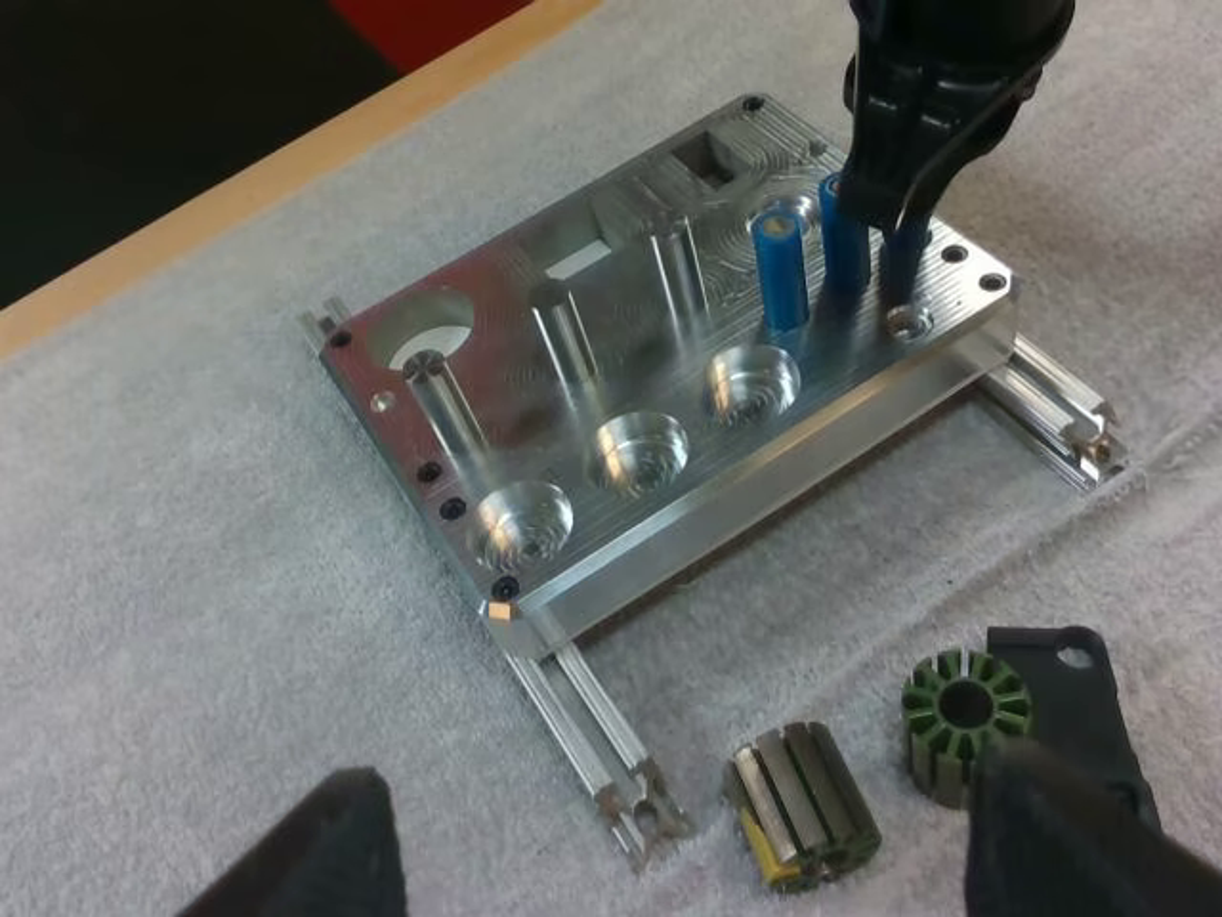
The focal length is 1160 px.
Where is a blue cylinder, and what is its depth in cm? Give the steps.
Pixel: (778, 228)
Opposite edges: (774, 208), (786, 328)
Size in pixels = sqrt((786 - 774)^2 + (328 - 208)^2) = 121 px
True size: about 4.6 cm
Distance = focal length * true size / size in pixels = 1160 * 4.6 / 121 = 44.1 cm
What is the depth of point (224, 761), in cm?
44.8
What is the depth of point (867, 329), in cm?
43.7
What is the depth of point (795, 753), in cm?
37.0
